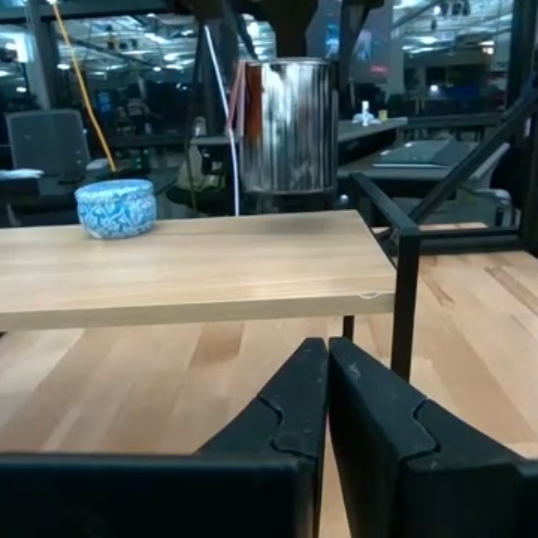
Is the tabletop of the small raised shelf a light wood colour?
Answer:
Yes, it is.
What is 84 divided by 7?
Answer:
12
What's the fingertip-to-target distance if the target is the blue holder at (118, 208), in mm? A rough figure will do. Use a full sentence.
Answer:
The straight-line distance between the gripper tips and the blue holder at (118, 208) is 307 millimeters.
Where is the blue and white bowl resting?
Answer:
The bowl is on top of the light wooden shelf with the black metal frame.
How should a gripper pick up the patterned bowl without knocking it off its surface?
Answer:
Grip it gently by the rim or sides and lift it straight up.
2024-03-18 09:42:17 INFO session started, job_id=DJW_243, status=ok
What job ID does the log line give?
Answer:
DJW_243
